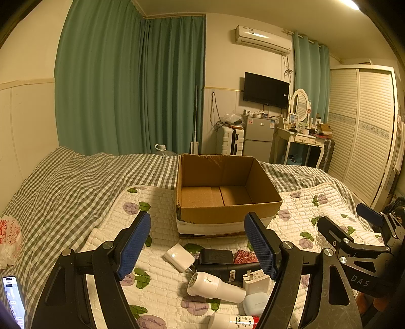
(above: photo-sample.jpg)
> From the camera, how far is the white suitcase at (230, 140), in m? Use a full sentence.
As far as I can tell, the white suitcase at (230, 140) is 1.83 m from the camera.
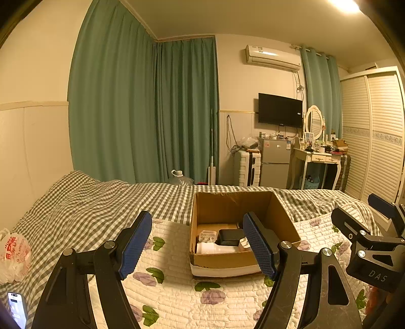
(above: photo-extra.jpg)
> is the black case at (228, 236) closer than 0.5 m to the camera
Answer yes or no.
Yes
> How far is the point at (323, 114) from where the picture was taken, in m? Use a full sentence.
Looking through the camera, the point at (323, 114) is about 1.71 m away.
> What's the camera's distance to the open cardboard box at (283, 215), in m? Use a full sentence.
Relative to the camera, the open cardboard box at (283, 215) sits at a depth of 0.32 m.
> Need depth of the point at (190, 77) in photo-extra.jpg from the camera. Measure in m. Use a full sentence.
In camera coordinates, the point at (190, 77) in photo-extra.jpg has a depth of 1.99 m.
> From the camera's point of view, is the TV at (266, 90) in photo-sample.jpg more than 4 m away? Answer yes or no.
No
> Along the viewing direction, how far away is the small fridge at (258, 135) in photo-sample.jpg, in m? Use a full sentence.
The picture puts the small fridge at (258, 135) in photo-sample.jpg at a depth of 1.83 m.
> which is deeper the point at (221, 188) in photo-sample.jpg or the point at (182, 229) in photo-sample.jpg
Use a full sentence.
Between the point at (182, 229) in photo-sample.jpg and the point at (221, 188) in photo-sample.jpg, the one that lies farther from the camera is the point at (221, 188) in photo-sample.jpg.
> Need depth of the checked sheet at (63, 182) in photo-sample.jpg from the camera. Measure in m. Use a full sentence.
From where the picture was taken, the checked sheet at (63, 182) in photo-sample.jpg is about 0.40 m away.
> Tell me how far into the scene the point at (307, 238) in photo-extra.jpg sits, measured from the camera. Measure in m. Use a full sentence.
The scene depth at the point at (307, 238) in photo-extra.jpg is 0.34 m.
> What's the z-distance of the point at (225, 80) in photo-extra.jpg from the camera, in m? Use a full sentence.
Looking through the camera, the point at (225, 80) in photo-extra.jpg is about 1.93 m away.
